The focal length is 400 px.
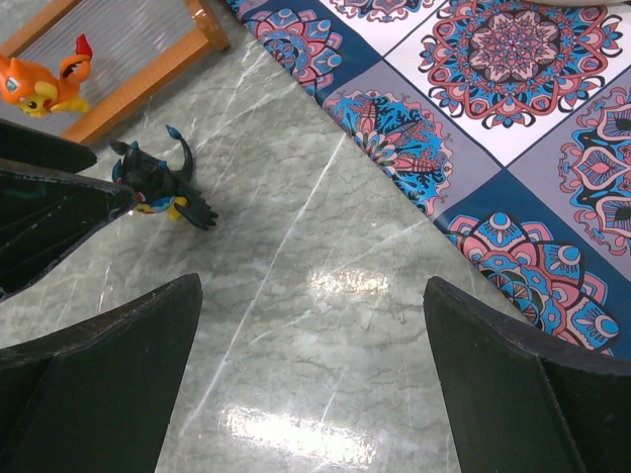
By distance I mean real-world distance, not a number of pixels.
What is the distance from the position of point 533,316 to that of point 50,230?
24.3 cm

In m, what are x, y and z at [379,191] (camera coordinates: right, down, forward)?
(0.041, -0.028, 0.251)

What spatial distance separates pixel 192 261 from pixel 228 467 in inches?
5.39

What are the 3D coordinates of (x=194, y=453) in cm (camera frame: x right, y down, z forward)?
(-7.7, 13.8, 25.2)

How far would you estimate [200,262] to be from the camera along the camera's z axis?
11.30 inches

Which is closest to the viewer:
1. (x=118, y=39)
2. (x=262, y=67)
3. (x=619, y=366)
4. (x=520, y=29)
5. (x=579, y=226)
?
(x=619, y=366)

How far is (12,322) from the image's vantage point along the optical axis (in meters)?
0.342

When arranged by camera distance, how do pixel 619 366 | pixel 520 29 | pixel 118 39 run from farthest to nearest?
pixel 118 39
pixel 520 29
pixel 619 366

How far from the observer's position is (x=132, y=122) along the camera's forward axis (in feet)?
1.152

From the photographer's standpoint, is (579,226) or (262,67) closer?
(579,226)

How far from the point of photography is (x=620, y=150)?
8.10 inches

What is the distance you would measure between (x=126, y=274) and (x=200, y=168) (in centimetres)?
10.0

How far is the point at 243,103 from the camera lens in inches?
12.24

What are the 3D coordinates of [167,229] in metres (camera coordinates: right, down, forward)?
(-0.113, -0.005, 0.306)

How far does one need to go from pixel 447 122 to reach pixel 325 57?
10.5 cm

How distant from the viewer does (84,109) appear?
1.116 feet

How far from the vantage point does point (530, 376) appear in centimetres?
7.0

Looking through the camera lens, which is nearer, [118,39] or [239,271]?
[239,271]

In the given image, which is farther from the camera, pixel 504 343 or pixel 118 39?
pixel 118 39

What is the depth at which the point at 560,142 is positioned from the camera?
21.7cm

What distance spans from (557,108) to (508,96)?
0.092 ft

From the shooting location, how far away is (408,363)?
0.719 feet

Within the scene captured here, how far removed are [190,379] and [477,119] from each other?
24.8 cm
